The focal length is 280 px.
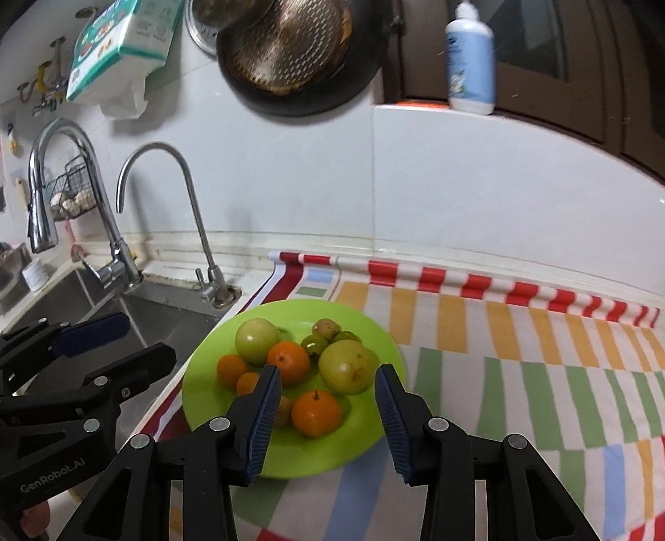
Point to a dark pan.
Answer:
(297, 53)

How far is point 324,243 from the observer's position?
0.415 m

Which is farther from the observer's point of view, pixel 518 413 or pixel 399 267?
pixel 399 267

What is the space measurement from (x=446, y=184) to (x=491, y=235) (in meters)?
0.093

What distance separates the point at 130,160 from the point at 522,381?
0.468 meters

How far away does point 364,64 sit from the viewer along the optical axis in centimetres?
24.9

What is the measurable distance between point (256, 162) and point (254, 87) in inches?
4.71

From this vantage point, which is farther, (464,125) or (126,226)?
(126,226)

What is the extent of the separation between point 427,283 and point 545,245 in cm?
18.7

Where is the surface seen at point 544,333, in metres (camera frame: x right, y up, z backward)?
(0.280, -0.075, -0.281)

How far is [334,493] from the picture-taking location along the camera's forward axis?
0.523 feet

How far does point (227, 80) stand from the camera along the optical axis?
0.963 feet

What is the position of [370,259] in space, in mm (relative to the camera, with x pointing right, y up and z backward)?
(52, 15, -380)

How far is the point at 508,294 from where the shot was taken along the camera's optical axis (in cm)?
33.3

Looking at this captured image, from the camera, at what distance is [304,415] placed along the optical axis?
191 mm

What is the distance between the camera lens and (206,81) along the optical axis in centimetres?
31.8

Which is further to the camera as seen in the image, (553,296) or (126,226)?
(126,226)

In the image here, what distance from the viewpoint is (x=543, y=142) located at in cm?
24.0
